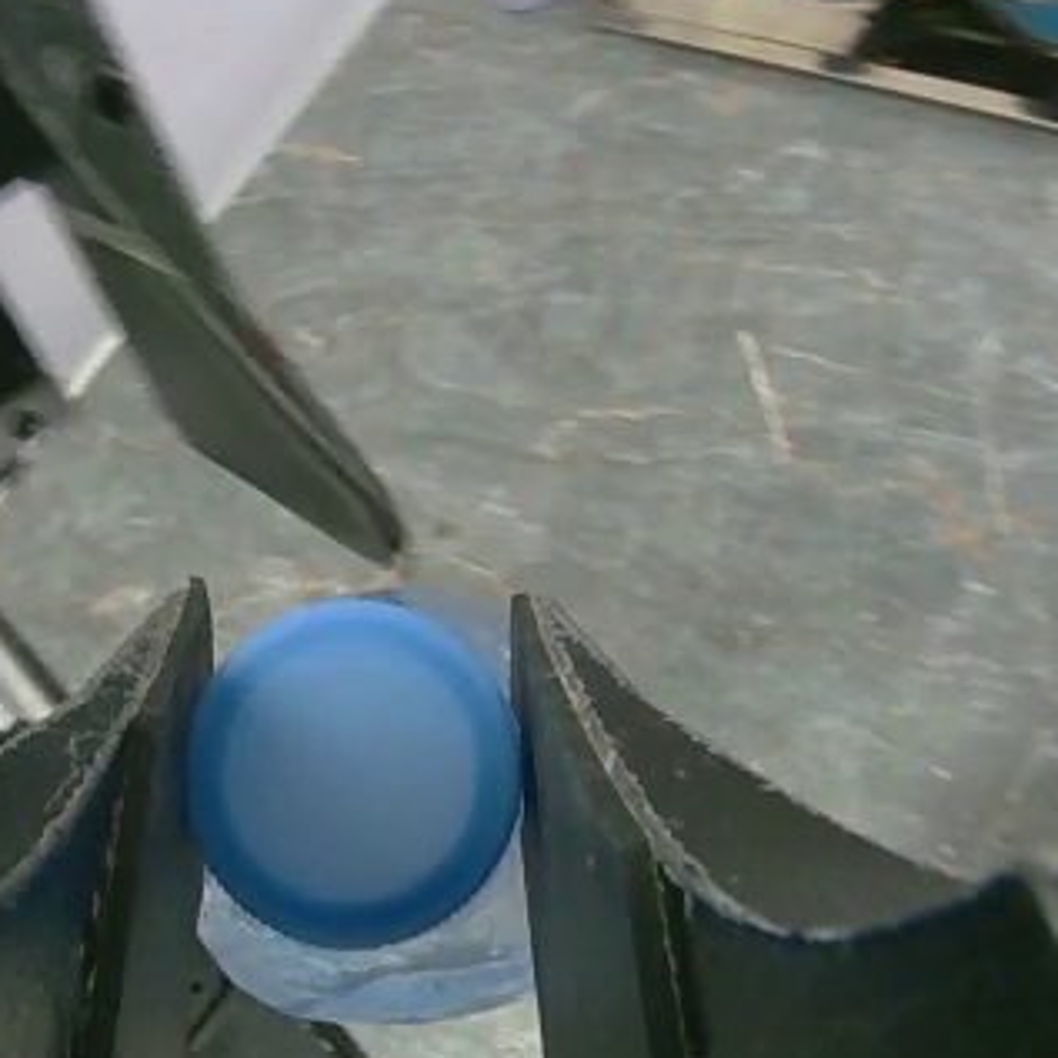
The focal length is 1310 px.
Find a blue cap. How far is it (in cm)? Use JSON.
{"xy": [358, 752], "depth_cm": 12.0}
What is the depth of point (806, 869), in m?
0.074
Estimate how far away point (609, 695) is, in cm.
11.0
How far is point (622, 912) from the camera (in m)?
0.078
